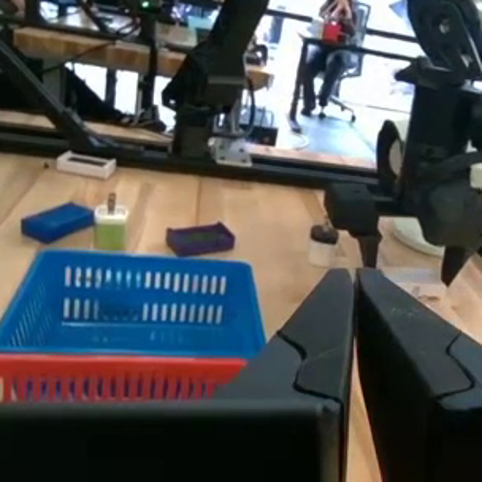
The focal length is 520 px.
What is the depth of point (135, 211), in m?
0.58
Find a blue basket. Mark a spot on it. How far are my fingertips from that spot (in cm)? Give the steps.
Where the fingertips would meet: pixel (363, 295), depth ≈ 10.9 cm
Blue basket: pixel (102, 302), depth ≈ 38.5 cm
Ahead = object depth - fingertip depth = 38.5 - 10.9 = 27.6 cm
Right of the fingertips ≈ -16.8 cm
Down from the fingertips ≈ 5.3 cm
Distance = sqrt(ahead^2 + right^2 + down^2) = sqrt(27.6^2 + (-16.8)^2 + 5.3^2) = 32.7 cm
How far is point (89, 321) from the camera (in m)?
0.39
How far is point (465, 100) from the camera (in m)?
0.44
